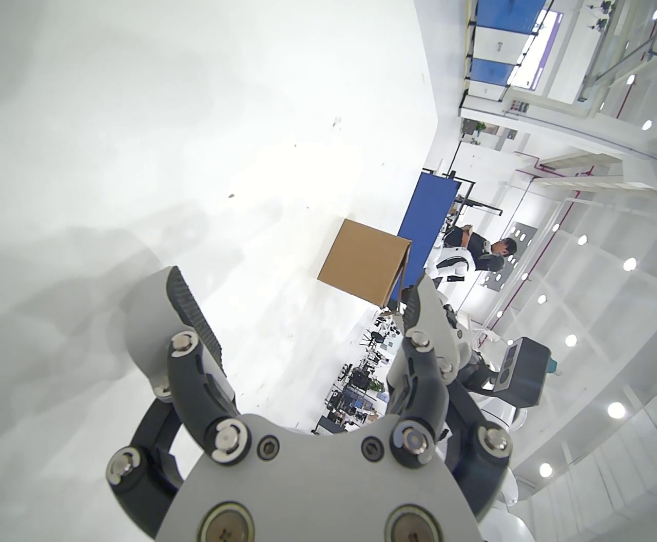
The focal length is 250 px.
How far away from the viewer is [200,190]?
0.104 meters

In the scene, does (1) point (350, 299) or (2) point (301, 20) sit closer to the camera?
(2) point (301, 20)

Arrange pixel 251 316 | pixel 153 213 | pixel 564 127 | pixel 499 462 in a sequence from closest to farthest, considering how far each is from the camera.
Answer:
pixel 499 462 < pixel 153 213 < pixel 251 316 < pixel 564 127

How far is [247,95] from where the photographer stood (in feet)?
0.342

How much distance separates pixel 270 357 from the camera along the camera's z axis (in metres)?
0.260

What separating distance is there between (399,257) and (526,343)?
0.519 feet

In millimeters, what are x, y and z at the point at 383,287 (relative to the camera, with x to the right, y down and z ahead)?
(72, 12, 278)

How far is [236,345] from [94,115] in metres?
0.159

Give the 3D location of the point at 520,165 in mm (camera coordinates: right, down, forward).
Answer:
(5015, -2812, 5834)

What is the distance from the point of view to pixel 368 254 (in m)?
0.283

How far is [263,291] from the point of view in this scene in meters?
0.189

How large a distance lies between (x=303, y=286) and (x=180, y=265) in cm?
16.0

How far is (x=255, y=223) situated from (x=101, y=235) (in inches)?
3.14

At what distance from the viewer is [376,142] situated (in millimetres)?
282

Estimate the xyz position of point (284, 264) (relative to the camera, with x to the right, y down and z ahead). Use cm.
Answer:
(-2.9, -1.1, 20.3)

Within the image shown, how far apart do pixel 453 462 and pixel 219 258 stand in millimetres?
129

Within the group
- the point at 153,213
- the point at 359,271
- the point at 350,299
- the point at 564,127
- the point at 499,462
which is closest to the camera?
the point at 499,462

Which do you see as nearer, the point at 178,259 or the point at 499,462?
the point at 499,462

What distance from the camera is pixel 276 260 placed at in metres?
0.188

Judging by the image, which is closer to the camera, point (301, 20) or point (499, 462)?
point (499, 462)

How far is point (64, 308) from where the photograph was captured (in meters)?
0.074

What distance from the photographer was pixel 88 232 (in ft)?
0.237

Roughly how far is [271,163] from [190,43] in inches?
2.59
